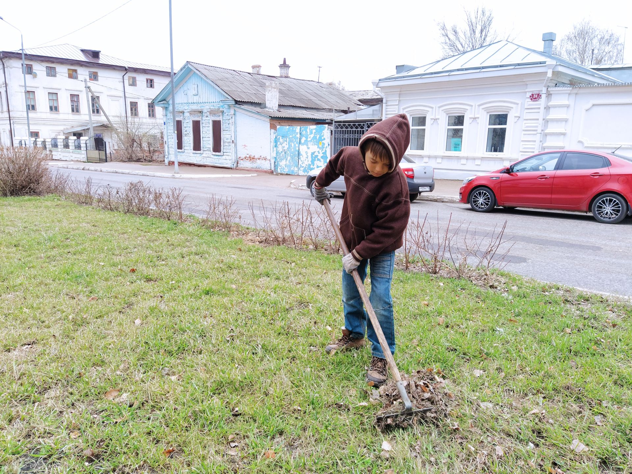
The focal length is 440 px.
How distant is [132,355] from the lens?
3.26m

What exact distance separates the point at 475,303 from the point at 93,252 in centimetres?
487

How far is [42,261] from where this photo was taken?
5.50 meters

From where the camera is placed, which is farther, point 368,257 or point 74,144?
point 74,144

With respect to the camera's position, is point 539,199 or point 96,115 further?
point 96,115

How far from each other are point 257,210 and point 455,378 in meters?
8.18

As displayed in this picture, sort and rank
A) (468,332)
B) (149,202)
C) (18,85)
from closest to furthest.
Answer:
1. (468,332)
2. (149,202)
3. (18,85)

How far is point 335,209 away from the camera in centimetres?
1084

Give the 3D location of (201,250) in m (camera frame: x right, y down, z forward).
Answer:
(-1.61, 0.20, 6.14)

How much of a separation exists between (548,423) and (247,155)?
24.5m

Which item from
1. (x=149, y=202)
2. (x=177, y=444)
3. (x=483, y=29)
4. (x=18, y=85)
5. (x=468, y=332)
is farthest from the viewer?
(x=18, y=85)

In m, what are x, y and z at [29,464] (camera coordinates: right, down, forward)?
(-1.48, 1.17, 2.26)

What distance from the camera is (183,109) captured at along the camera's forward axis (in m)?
28.8

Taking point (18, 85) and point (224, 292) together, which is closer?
point (224, 292)

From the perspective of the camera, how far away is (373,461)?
7.59ft

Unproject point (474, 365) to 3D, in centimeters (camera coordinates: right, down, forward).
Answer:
(117, 95, 324)

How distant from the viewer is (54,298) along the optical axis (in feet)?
14.1

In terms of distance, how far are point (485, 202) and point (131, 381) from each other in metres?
10.4

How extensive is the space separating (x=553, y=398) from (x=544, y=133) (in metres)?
15.5

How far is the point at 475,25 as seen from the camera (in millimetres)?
32781

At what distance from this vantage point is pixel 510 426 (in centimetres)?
256

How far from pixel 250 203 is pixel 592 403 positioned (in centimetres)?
802

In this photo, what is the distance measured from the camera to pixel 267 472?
222cm
